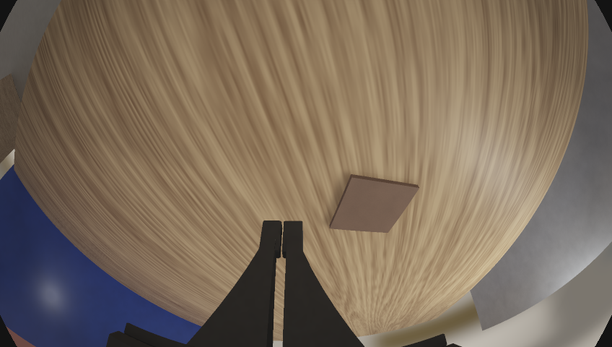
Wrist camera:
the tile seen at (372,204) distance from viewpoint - 6in.
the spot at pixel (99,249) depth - 11in.
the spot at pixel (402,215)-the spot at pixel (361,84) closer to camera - The spot at pixel (361,84).
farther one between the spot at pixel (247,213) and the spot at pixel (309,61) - The spot at pixel (247,213).
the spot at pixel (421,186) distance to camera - 6in.
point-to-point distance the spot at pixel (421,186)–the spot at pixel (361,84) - 4in.
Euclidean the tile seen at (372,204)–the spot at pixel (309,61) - 4in.
